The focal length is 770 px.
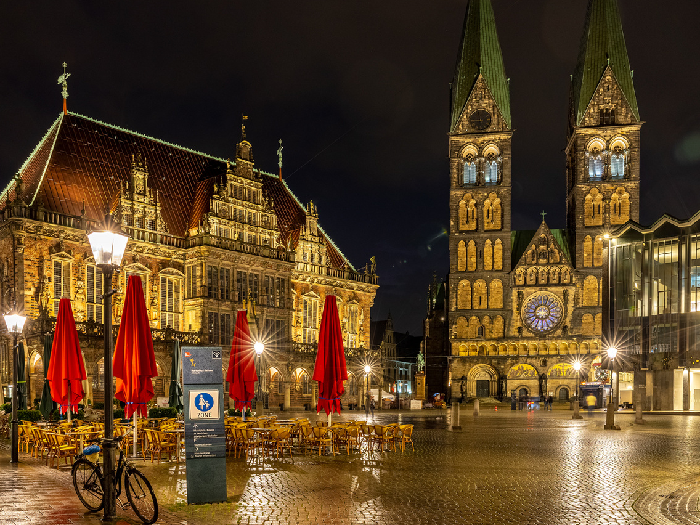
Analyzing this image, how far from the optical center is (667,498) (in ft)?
39.8

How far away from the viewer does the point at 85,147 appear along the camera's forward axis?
46.3m

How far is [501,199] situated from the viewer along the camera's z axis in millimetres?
75471

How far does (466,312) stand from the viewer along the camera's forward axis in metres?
74.9

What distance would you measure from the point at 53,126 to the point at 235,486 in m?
39.1

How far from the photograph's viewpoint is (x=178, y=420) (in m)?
20.6

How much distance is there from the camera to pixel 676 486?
13.4m

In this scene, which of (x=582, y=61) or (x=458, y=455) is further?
(x=582, y=61)

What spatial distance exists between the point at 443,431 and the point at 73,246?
2372cm

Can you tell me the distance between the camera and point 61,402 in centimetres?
1925

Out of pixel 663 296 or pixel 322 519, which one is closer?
pixel 322 519

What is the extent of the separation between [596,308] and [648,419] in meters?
35.6

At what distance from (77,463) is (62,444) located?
6.45 metres

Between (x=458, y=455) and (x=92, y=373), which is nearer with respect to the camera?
(x=458, y=455)

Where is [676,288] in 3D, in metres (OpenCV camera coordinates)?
(21.22, 1.71, 50.79)

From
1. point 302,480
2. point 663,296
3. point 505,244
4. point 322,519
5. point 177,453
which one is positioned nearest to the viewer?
point 322,519

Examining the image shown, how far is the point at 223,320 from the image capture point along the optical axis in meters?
48.0

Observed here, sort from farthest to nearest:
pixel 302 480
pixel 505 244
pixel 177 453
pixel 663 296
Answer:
pixel 505 244
pixel 663 296
pixel 177 453
pixel 302 480

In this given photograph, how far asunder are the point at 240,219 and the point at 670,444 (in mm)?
33772

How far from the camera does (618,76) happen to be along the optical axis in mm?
75768

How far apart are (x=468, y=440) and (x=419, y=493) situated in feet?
40.5

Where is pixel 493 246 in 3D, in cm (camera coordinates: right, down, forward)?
(1393, -152, 7508)

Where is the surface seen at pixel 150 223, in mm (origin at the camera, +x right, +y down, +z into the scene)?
(-12161, -2385, 46431)
